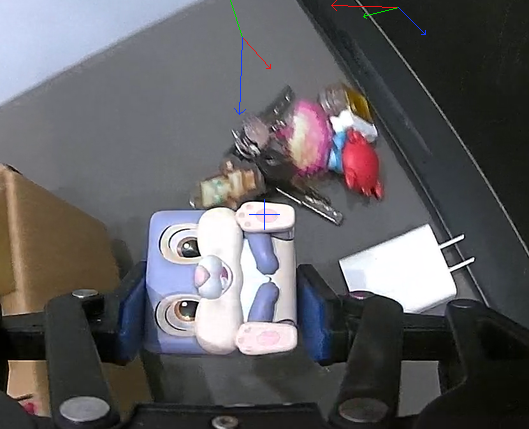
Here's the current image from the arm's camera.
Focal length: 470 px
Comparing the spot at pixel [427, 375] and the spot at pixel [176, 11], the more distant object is the spot at pixel [176, 11].
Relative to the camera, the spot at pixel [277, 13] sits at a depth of 31.4 cm.
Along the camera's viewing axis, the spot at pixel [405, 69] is 26.5 cm out.
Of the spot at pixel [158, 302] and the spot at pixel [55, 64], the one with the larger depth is the spot at pixel [55, 64].
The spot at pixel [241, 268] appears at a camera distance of 12.4 cm.
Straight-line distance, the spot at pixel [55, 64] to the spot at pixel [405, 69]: 28.0 cm.
